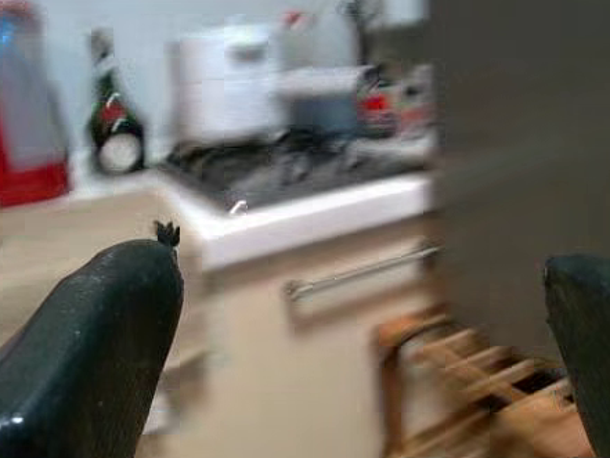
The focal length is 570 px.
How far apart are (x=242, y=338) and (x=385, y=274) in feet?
0.629

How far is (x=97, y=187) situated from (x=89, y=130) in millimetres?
111

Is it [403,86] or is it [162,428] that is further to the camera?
[403,86]

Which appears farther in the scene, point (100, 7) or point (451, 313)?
point (100, 7)

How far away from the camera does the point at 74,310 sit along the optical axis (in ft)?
0.230

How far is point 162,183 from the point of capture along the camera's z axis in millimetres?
822

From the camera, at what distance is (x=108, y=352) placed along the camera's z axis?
70 mm

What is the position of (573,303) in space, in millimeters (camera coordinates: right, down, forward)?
(44, 12, 91)

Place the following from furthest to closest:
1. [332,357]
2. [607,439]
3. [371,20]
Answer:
1. [371,20]
2. [332,357]
3. [607,439]

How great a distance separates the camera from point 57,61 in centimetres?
90.1

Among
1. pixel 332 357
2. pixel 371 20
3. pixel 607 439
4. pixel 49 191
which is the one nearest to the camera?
pixel 607 439

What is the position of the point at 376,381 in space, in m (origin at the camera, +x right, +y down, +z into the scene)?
(0.091, 0.192, 0.709)

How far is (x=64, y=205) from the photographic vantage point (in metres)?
0.752

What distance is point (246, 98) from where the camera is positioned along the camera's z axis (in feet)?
2.795

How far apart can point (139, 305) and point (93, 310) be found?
1.0 centimetres

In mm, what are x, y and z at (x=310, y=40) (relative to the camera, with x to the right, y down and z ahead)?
(11, -333, 979)

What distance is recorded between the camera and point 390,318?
69.9 cm

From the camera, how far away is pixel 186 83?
0.846 meters

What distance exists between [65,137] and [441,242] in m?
0.642

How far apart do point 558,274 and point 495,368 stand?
1.795 ft

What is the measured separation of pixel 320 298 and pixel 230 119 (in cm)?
35.0

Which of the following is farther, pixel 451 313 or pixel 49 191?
pixel 49 191

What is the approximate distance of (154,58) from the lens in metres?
0.967
